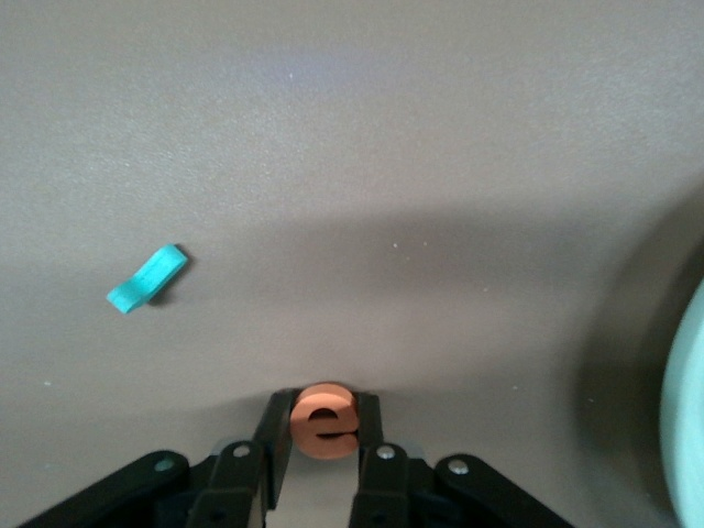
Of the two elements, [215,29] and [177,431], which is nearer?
[215,29]

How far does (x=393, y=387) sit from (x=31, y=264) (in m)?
0.140

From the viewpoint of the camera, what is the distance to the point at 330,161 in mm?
147

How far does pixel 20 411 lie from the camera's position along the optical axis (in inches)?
6.38

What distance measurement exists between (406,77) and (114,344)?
142mm

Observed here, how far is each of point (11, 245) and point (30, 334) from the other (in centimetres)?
3.4

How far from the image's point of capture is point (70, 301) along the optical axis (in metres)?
0.155

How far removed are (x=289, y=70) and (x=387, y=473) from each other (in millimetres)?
127

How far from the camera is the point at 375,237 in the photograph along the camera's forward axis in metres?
0.151

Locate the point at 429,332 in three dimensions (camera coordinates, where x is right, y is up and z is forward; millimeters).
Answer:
(27, -24, 156)

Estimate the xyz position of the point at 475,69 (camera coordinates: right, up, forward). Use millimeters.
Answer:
(41, 66, 142)

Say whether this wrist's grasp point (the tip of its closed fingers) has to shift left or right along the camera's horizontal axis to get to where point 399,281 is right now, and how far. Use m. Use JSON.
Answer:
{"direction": "right", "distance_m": 0.027}

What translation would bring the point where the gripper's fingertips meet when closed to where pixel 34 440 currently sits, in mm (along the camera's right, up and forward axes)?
(-114, -8, 0)

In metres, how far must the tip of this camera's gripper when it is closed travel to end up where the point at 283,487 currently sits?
0.032

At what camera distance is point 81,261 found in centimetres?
15.3

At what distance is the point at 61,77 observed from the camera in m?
0.144

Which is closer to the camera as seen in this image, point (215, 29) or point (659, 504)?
point (215, 29)

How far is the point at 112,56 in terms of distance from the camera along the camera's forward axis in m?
0.143

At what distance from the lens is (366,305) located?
15.4 centimetres

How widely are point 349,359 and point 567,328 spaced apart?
0.080 metres

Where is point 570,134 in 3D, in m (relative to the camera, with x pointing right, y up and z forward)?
(0.074, 0.045, 0.145)

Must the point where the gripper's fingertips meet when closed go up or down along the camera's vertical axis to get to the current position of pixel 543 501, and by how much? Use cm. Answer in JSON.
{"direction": "down", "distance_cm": 3.2}

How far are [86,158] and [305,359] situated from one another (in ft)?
0.344

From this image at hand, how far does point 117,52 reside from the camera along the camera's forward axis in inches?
5.61
